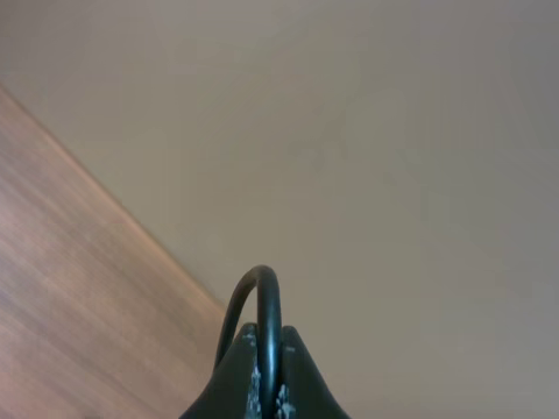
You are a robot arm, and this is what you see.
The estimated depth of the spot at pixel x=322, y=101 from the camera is 488 millimeters.
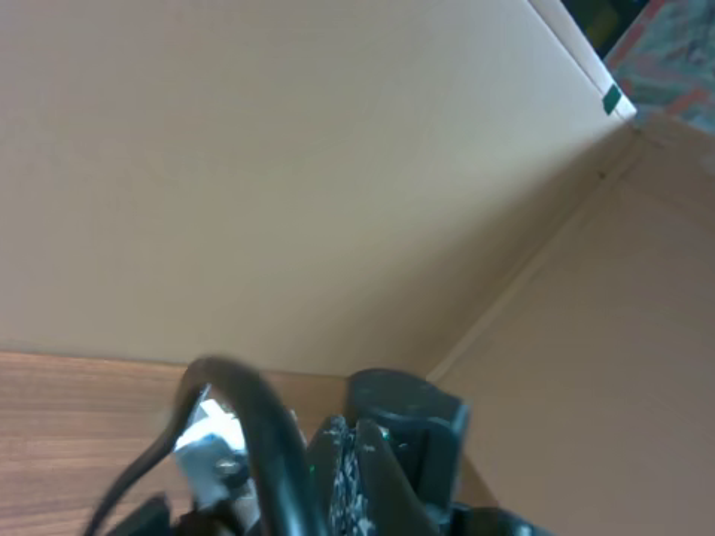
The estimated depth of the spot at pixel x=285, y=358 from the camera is 899 millimeters.
